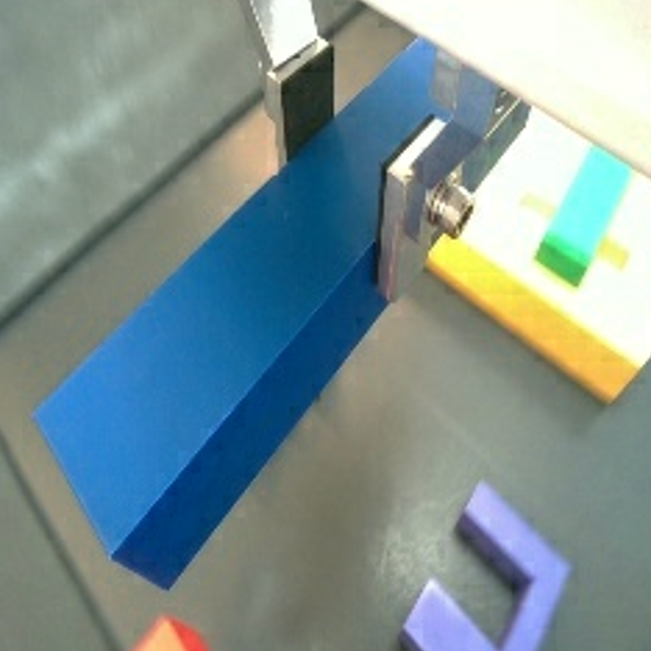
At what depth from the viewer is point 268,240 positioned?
0.128 metres

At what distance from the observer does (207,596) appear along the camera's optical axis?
31.2 centimetres

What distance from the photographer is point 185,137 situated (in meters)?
0.505

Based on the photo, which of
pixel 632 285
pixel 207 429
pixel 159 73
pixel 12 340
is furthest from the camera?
pixel 159 73

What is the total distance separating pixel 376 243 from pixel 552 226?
0.896 feet

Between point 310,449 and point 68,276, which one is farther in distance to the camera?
point 68,276

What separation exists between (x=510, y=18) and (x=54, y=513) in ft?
1.304

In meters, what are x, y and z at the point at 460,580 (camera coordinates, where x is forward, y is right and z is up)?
(0.311, 0.097, -0.137)

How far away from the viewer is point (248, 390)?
105 millimetres

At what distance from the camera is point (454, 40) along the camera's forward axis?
0.065 meters

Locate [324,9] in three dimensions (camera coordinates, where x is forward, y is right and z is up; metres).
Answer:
(0.599, -0.002, 0.332)

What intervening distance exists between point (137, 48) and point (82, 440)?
47.8 centimetres

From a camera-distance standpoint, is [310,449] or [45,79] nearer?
[310,449]

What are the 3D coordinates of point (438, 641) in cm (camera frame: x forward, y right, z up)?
(27.0, 7.0, -14.7)

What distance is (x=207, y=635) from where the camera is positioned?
11.90 inches

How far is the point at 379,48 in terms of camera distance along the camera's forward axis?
592 mm

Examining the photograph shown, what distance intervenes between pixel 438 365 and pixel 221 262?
0.293 metres

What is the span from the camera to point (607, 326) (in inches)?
13.03

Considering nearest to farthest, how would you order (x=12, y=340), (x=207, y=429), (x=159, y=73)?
(x=207, y=429) < (x=12, y=340) < (x=159, y=73)

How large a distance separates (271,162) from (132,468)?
1.437 ft

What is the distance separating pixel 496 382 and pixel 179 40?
0.448 metres

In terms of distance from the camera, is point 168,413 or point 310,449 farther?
point 310,449

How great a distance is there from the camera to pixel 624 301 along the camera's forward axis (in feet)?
1.113
